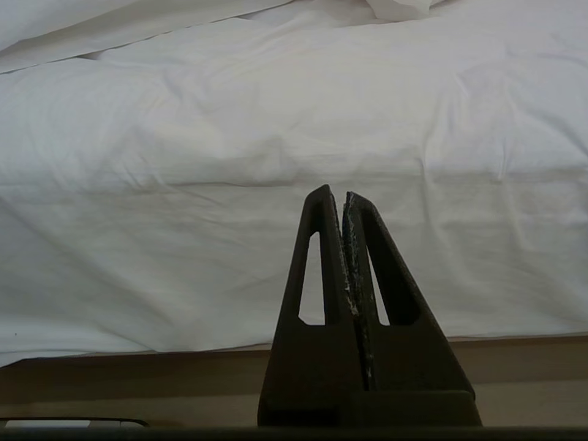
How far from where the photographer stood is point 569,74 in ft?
1.225

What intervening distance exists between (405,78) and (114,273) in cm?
34.7

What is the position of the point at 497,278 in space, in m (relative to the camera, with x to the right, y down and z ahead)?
(0.209, 0.059, 0.393)

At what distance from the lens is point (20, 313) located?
1.528ft

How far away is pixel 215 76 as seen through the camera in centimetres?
39.4

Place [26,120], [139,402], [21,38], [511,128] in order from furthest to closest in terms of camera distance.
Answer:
[139,402] → [21,38] → [26,120] → [511,128]

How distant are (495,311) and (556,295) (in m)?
0.064

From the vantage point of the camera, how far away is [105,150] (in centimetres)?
35.0

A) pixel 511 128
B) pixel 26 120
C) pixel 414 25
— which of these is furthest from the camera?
pixel 414 25

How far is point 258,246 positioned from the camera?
0.382 meters

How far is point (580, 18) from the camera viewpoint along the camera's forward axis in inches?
19.80

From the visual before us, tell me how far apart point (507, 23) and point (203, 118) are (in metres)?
0.415

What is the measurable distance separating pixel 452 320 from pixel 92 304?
0.399 meters

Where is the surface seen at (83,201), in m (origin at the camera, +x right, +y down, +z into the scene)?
(-0.186, -0.017, 0.359)

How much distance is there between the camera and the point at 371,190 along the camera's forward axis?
34.3 centimetres

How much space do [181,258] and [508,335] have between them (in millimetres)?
373

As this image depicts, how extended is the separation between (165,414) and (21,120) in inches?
22.73

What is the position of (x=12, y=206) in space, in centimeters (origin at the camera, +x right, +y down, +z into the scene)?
(-25.2, -1.3, 36.4)

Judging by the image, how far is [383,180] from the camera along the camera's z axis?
0.338 m

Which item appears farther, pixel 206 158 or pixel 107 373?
pixel 107 373

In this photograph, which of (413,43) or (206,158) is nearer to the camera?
(206,158)

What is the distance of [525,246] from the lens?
14.59 inches

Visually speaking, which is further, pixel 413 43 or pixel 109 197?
pixel 413 43
